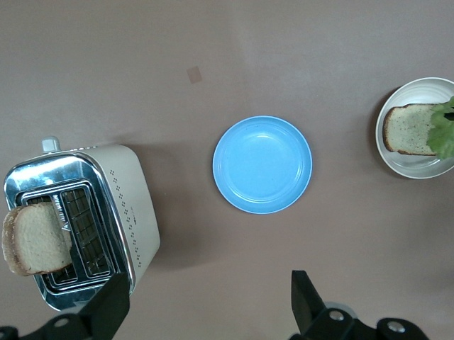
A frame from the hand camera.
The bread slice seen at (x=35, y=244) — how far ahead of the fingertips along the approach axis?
211 millimeters.
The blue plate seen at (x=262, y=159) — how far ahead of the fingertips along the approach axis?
405 millimeters.
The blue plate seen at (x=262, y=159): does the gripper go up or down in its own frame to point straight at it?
Up.
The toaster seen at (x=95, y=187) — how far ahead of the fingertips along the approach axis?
235 millimeters.
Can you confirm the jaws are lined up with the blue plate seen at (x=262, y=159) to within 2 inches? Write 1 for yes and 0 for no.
0
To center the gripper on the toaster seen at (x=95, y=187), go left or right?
Left.
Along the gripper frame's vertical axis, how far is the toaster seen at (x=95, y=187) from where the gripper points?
Up by 21 millimeters.
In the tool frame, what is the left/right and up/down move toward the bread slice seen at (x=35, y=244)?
Left by 260 millimeters, then down by 56 millimeters.
